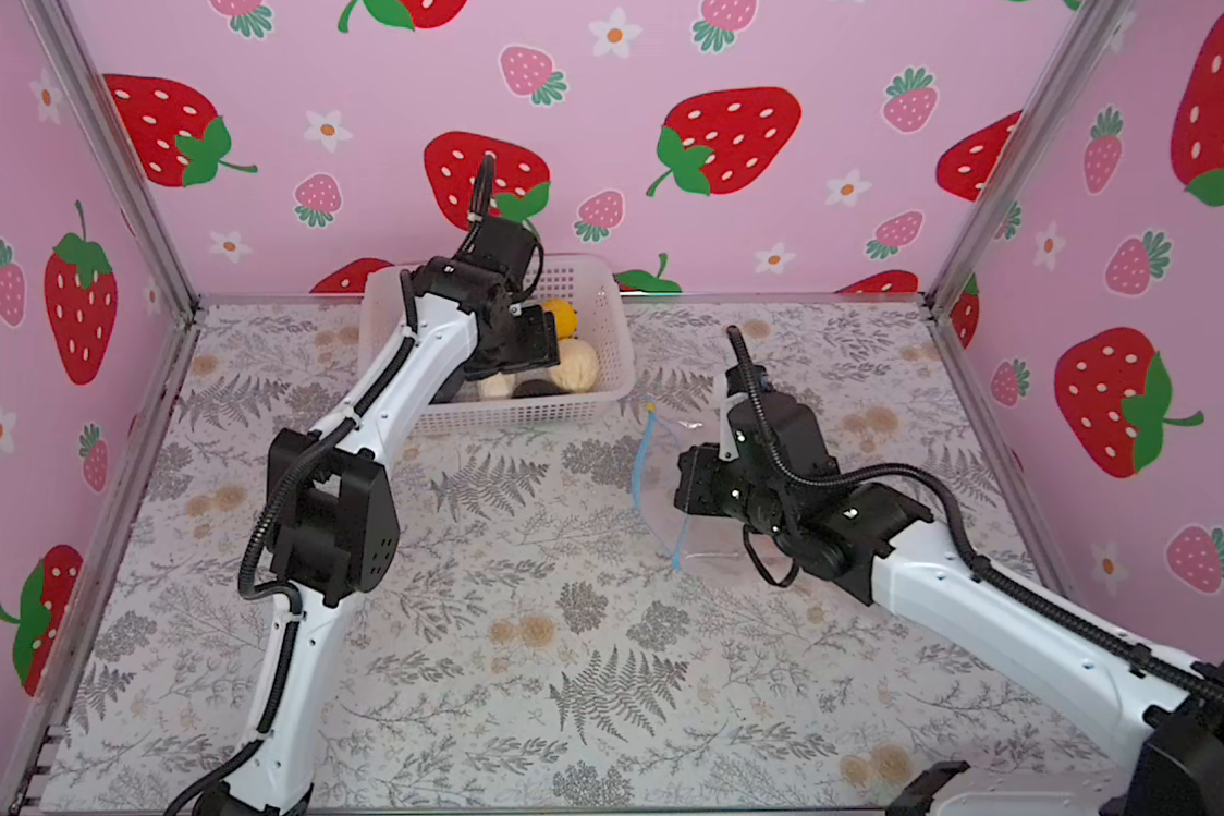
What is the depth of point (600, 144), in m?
1.078
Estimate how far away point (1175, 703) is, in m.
0.430
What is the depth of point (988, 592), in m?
0.515
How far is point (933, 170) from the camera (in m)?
1.106
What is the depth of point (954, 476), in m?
1.038
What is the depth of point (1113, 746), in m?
0.452
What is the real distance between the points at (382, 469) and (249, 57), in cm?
63.2
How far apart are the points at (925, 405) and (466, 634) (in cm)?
71.1
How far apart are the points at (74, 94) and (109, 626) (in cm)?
63.6
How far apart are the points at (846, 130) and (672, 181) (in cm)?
23.5
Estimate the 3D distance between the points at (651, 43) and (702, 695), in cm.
76.0
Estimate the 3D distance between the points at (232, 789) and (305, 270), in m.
0.769
